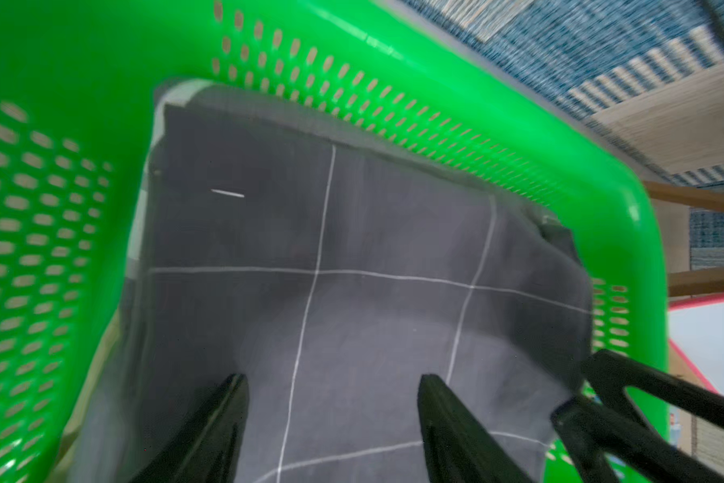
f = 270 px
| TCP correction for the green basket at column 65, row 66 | Left 8.7 cm, up 9.4 cm. |
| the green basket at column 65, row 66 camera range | 8.6 cm. |
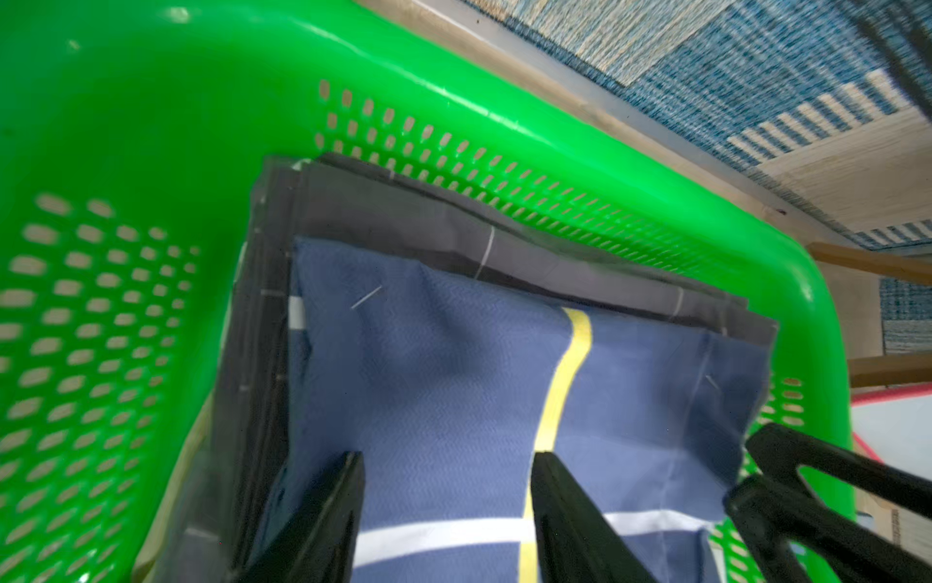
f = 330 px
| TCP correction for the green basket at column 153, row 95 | Left 7.9 cm, up 9.1 cm. |
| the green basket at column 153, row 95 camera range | 8.6 cm. |
